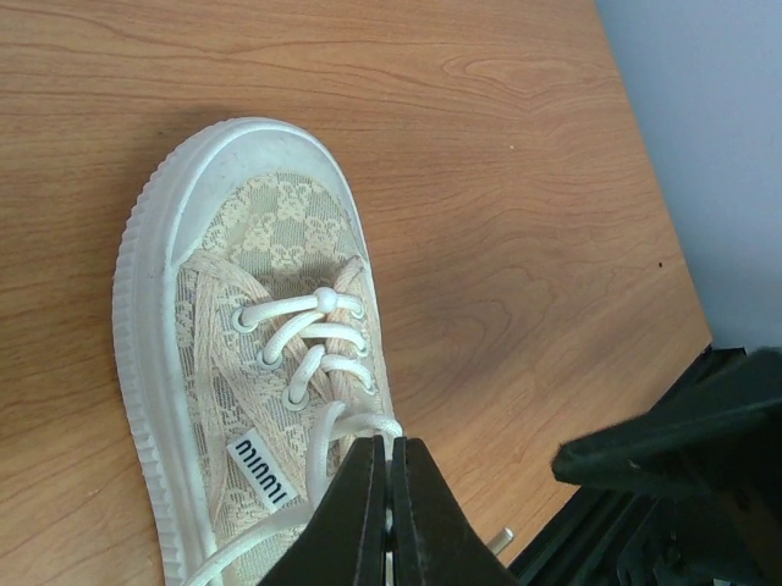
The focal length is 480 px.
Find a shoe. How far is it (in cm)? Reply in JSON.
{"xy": [251, 366], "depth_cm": 15.8}
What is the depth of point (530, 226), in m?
0.371
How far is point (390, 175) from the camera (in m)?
0.289
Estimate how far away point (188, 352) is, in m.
0.153
